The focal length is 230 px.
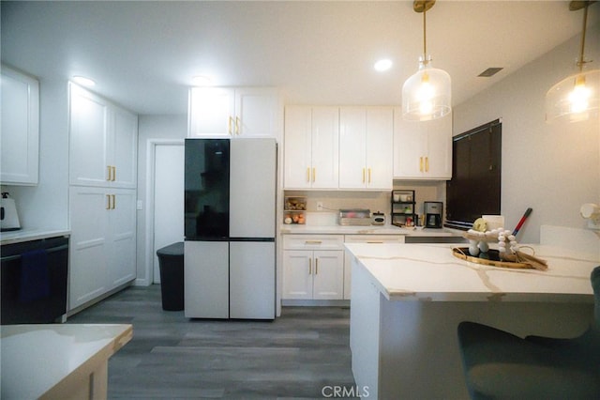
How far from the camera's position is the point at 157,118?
3242 millimetres

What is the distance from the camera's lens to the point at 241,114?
2.46 metres

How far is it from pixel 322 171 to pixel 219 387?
7.44 feet

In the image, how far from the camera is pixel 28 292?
1870mm

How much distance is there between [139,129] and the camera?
3.24 meters

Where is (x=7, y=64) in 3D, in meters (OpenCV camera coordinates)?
(-2.60, -1.21, 2.04)

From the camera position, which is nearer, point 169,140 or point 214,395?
point 214,395

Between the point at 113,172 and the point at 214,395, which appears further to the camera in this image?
the point at 113,172

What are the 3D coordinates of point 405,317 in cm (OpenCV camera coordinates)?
(49, 55, 107)

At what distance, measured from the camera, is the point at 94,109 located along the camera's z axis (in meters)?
2.59

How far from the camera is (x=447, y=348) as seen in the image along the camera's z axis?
1.10 meters

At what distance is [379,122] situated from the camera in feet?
9.51

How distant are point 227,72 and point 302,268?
2.16 metres

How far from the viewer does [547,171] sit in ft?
5.90

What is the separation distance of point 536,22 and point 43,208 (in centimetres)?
441

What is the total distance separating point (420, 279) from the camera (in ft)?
3.13

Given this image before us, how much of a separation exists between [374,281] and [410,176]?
2.32 m

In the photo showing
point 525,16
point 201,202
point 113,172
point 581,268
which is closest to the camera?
point 581,268

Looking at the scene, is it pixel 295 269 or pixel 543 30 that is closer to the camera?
pixel 543 30

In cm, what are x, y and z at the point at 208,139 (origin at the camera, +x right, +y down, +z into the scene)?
(-91, -60, 227)

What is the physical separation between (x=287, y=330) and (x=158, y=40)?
2.66 meters

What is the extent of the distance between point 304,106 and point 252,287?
7.25ft

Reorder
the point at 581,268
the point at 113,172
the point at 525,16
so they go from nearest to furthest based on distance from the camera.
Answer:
1. the point at 581,268
2. the point at 525,16
3. the point at 113,172
